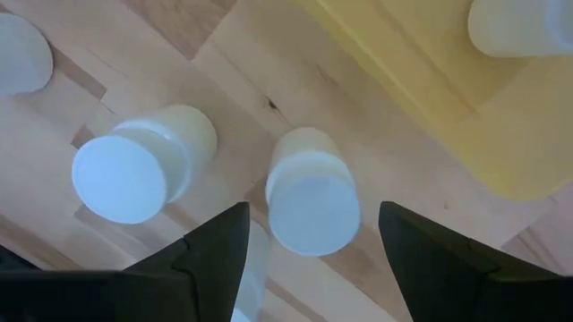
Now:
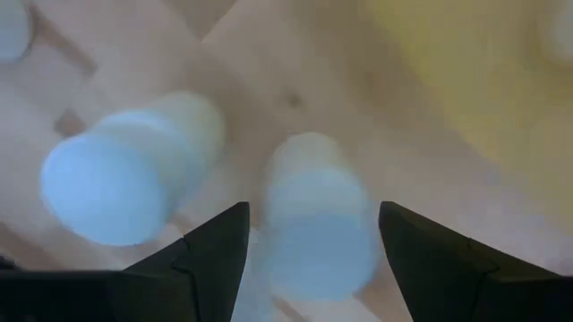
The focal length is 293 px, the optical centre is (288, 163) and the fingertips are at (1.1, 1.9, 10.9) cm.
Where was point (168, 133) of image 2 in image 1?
[168, 137]
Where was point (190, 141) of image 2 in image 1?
[186, 144]
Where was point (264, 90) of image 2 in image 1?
[245, 99]
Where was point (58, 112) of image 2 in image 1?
[74, 129]
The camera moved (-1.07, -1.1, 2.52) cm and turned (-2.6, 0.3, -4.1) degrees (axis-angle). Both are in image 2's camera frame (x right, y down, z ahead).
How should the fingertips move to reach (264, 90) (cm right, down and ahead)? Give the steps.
In image 1: (245, 99)
Lens distortion: small
Without the rotation = (245, 99) rotated by (2.6, -0.3, 4.1) degrees = (248, 82)
Parallax in x = 248 - 264 = -16 px
Pixels from centre = 248 - 288 = -40 px
Depth = (focal length * move right - pixels from centre * move ahead) / parallax = (293 * (-1.07) - (-40) * 2.52) / (-16) = (-313.51 - (-100.8)) / (-16) = -212.71 / (-16) = 13.3 cm
Right of the camera = (x - centre x) * depth / focal length = (264 - 288) * 13.3 / 293 = -1.1 cm
Down from the camera = (y - centre y) * depth / focal length = (90 - 163) * 13.3 / 293 = -3.3 cm
From the fingertips = (right, down, depth) - fingertips = (-1.1, -3.3, 13.3) - (1.1, 1.9, 10.9) = (-2.2, -5.2, 2.4) cm
Between the fingers? no
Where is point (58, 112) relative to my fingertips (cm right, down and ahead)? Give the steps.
In image 1: (74, 129)
Lens distortion: small
Without the rotation = (74, 129) rotated by (2.6, -0.3, 4.1) degrees = (74, 100)
Parallax in x = 74 - 58 = 16 px
Pixels from centre = 74 - 288 = -214 px
Depth = (focal length * move right - pixels from centre * move ahead) / parallax = (293 * (-1.07) - (-214) * 2.52) / 16 = (-313.51 - (-539.28)) / 16 = 225.77 / 16 = 14.1 cm
Right of the camera = (x - centre x) * depth / focal length = (58 - 288) * 14.1 / 293 = -11.1 cm
Down from the camera = (y - centre y) * depth / focal length = (112 - 163) * 14.1 / 293 = -2.5 cm
From the fingertips = (right, down, depth) - fingertips = (-11.1, -2.5, 14.1) - (1.1, 1.9, 10.9) = (-12.2, -4.4, 3.2) cm
Between the fingers? no
